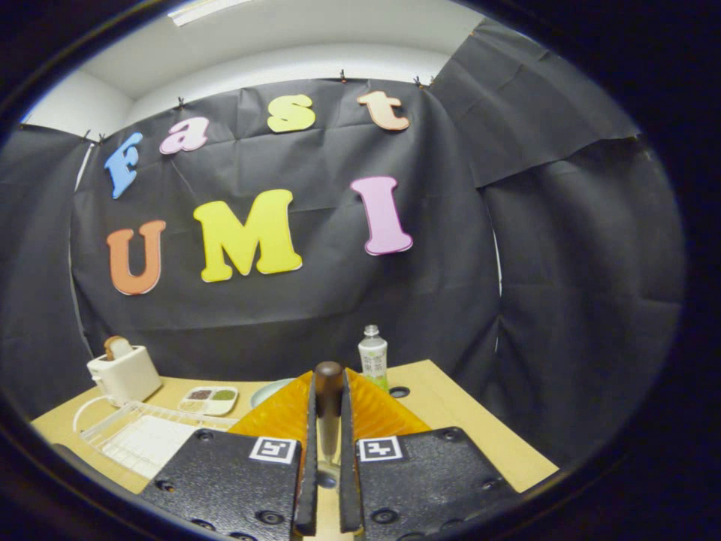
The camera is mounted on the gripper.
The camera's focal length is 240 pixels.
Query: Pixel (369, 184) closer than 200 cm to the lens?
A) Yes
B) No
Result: A
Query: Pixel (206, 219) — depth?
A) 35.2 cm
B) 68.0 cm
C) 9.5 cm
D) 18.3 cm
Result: B
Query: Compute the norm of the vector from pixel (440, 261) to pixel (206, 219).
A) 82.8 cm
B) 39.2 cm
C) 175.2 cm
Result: A
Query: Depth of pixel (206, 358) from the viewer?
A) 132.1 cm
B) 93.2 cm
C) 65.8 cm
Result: C
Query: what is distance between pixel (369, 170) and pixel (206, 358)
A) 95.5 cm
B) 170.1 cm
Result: A
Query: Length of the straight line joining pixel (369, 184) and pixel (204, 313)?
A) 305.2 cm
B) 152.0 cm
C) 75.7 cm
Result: C
